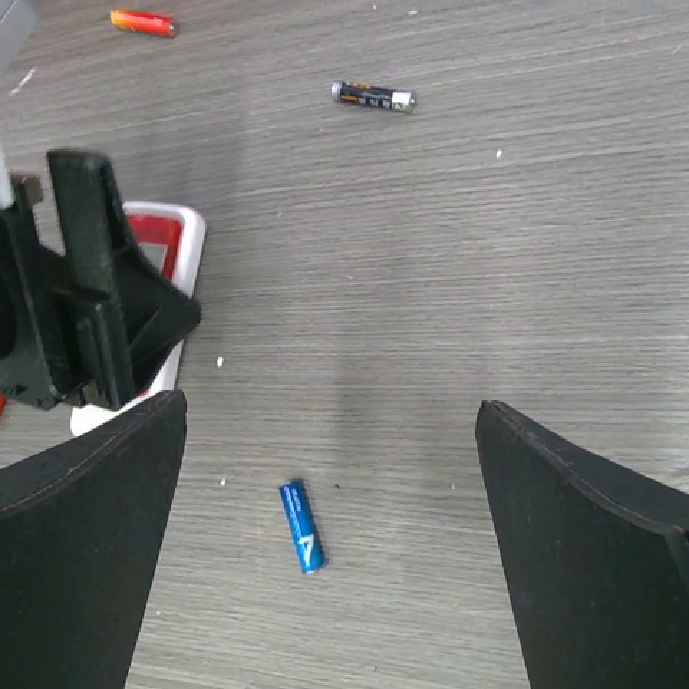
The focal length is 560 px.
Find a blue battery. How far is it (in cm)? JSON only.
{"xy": [306, 541], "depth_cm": 26.2}
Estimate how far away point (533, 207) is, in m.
0.26
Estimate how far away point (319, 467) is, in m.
0.27
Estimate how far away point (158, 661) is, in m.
0.29
